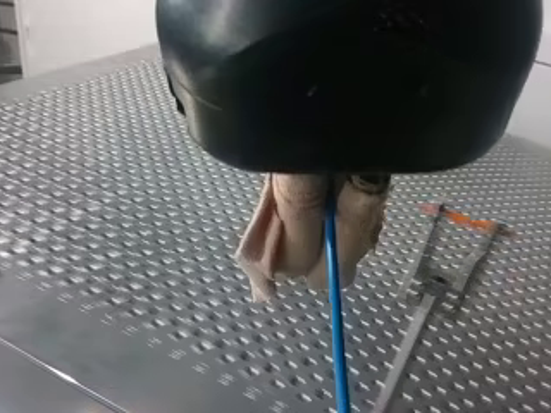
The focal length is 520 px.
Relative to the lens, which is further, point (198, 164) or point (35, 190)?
point (198, 164)

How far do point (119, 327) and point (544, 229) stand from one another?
0.471 meters

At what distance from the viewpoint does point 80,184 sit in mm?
522

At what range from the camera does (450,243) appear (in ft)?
1.749

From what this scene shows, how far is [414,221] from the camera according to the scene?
561 mm

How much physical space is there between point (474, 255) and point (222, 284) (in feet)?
0.856

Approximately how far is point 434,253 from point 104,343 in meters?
0.318

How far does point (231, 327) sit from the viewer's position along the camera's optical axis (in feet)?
1.274

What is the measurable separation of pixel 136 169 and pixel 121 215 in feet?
0.298

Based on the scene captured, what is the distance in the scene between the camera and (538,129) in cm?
85.6

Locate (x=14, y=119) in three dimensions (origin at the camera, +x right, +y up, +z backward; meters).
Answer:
(-0.300, 0.100, -0.616)

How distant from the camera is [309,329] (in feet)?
1.307

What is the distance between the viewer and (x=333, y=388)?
353 mm

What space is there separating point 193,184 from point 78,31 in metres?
1.411

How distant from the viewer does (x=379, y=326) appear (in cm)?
41.1

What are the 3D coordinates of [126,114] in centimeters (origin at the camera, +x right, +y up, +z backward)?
(-18.9, 11.7, -67.7)

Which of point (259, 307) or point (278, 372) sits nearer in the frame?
point (278, 372)

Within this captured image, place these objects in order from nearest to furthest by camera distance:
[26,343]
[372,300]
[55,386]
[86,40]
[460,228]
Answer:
[55,386]
[26,343]
[372,300]
[460,228]
[86,40]

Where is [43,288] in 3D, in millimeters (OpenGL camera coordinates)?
(-172, -61, -394)

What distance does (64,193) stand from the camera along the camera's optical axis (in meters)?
0.504

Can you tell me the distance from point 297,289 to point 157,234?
0.449 ft

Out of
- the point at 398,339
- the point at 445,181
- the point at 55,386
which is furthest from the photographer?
the point at 445,181

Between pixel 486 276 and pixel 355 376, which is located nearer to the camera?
pixel 355 376
